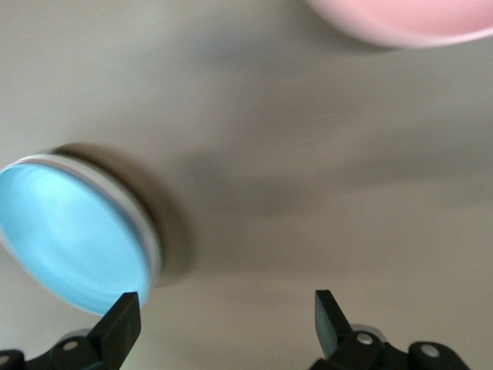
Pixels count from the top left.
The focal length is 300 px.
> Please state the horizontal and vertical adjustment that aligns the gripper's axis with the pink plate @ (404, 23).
Right 9.3 cm, then up 14.5 cm.
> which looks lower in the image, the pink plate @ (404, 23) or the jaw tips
The jaw tips.
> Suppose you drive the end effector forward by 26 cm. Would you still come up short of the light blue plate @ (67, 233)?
Nope.
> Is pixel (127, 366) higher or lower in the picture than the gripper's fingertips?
Lower.
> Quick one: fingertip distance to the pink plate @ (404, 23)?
17.2 cm.
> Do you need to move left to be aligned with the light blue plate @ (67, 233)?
Yep.
